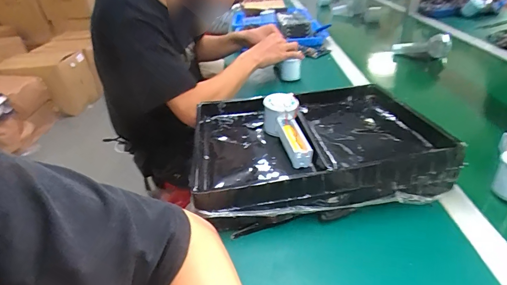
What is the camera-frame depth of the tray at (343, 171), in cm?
53.9
